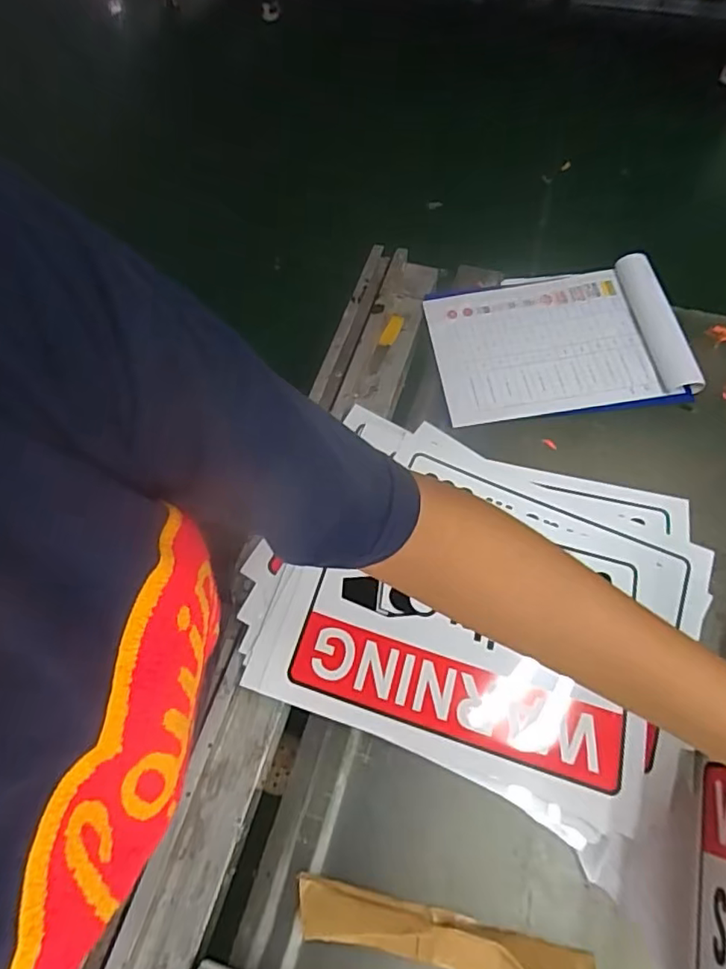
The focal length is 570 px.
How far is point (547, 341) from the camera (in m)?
0.751
